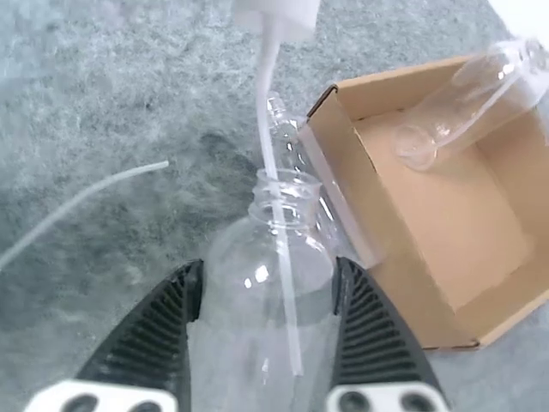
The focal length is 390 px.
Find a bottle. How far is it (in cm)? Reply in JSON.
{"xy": [502, 81], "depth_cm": 22.6}
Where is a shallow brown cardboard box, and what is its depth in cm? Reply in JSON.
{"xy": [460, 231], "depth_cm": 27.9}
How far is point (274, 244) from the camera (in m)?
0.130
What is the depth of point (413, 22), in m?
0.363
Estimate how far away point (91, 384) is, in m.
0.076
